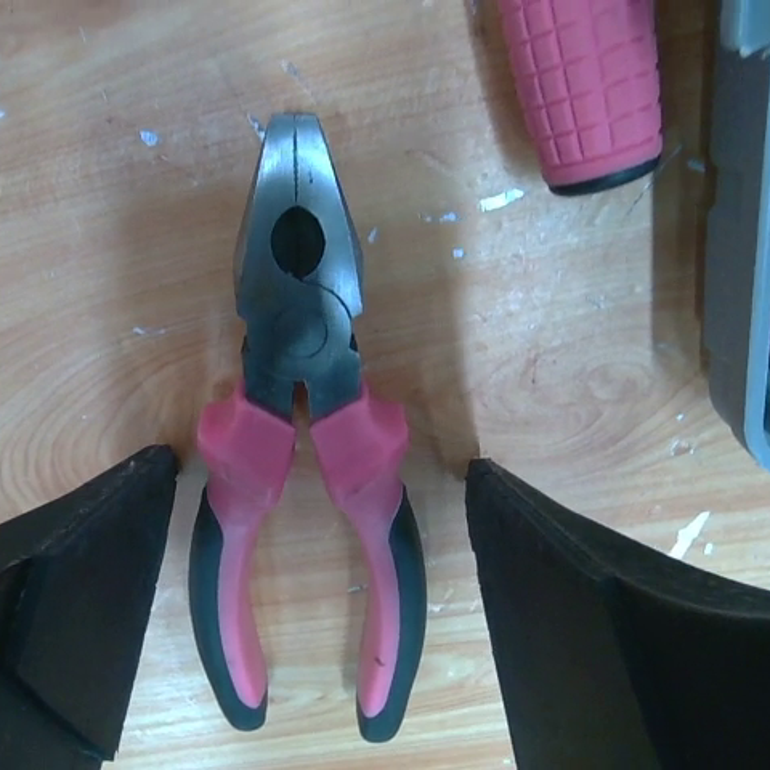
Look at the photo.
The grey moulded plastic case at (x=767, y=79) appears at a camera distance of 95 mm.
The lateral move that lines the hand up with the grey moulded plastic case is 69 mm to the right.
